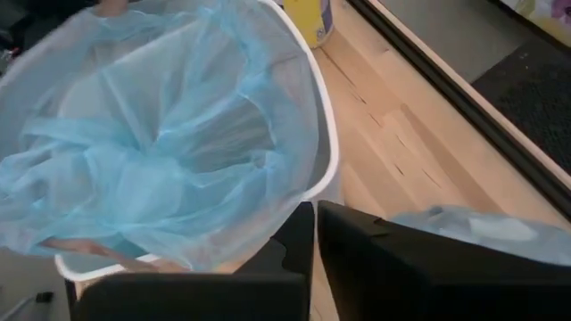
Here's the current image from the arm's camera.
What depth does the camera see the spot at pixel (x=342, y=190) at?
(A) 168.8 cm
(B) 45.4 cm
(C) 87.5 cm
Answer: (B)
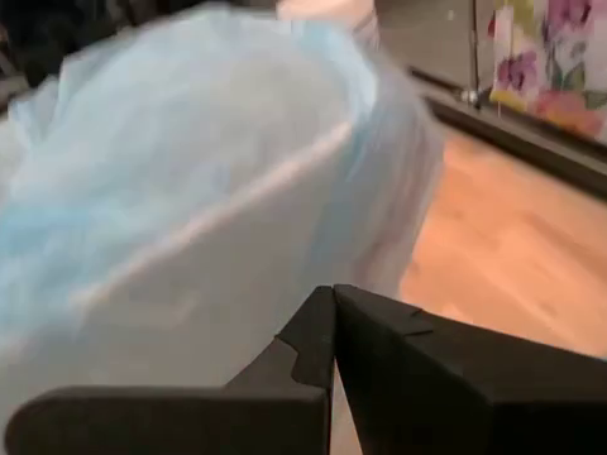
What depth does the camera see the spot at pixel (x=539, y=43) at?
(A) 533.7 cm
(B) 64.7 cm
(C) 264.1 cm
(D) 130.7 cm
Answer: (D)
